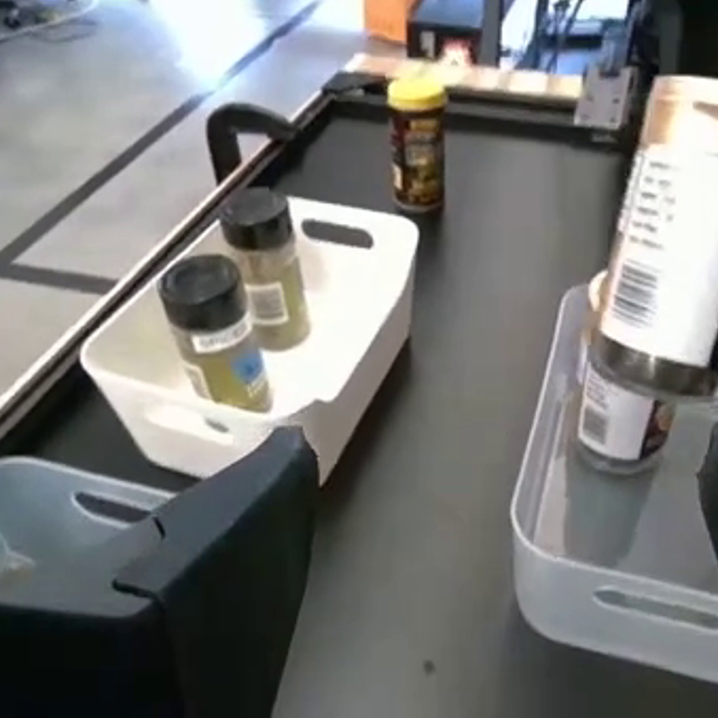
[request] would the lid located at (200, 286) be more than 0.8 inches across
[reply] yes
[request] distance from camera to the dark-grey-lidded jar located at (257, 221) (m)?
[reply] 0.430 meters
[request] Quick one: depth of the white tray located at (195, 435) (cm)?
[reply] 37.5 centimeters
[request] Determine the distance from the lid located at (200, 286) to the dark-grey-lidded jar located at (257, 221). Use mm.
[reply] 72 millimeters
